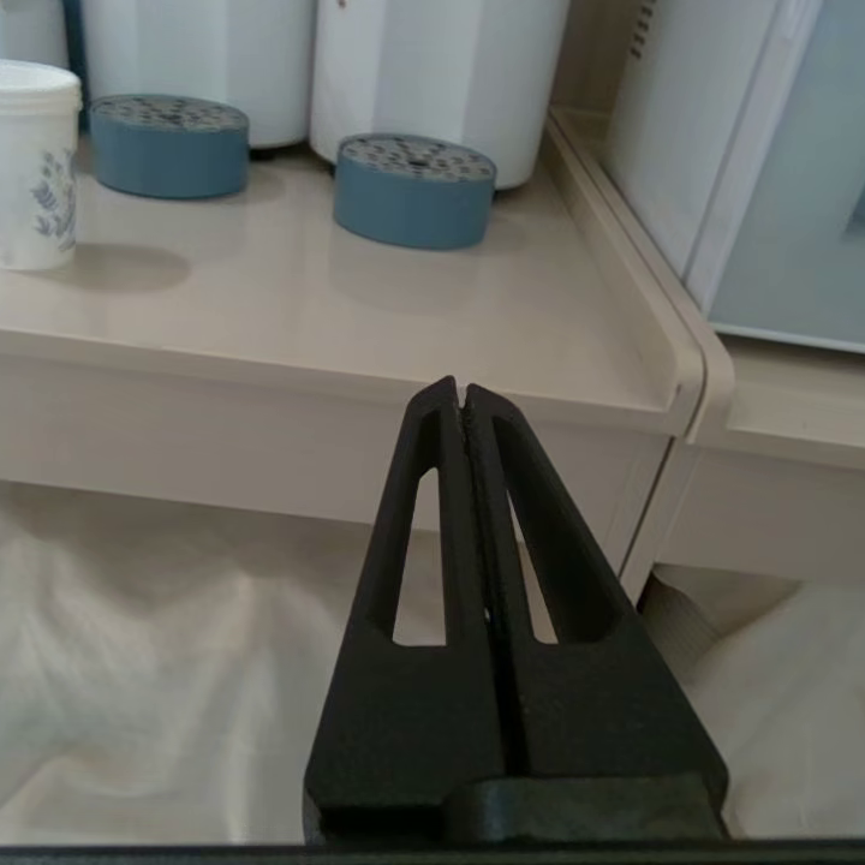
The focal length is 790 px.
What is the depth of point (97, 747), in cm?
68.9
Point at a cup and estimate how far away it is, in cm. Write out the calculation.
Position in the image: (11, 169)
Endpoints: (0, 59), (0, 268)
Apparent size = 268 - 59 = 209 px
Physical size ~ 11.3 cm
Distance from the camera = focal length * physical size / apparent size = 790 * 11.3 / 209 = 42.7 cm
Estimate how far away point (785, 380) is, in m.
0.46
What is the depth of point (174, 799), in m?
0.67
